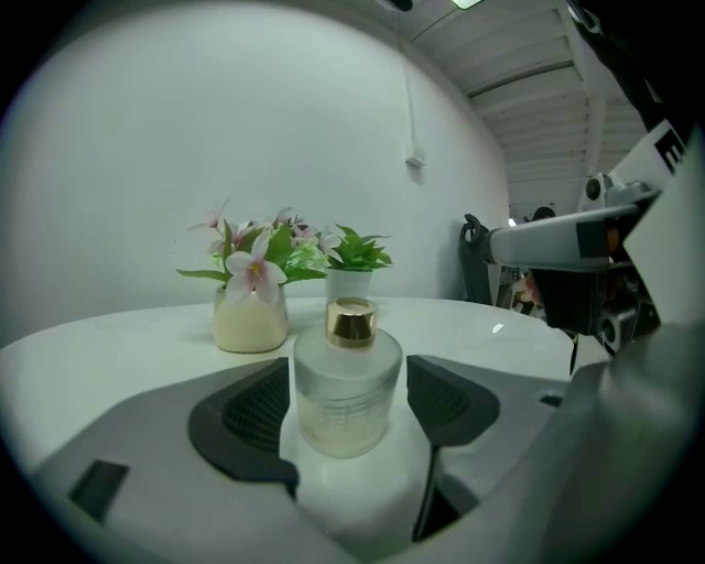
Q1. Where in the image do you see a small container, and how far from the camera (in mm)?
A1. (348, 392), 64 millimeters

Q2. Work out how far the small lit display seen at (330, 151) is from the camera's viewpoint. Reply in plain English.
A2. I can't spot any small lit display.

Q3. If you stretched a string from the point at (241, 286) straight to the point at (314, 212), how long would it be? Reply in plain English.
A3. Around 366 millimeters, point to point.

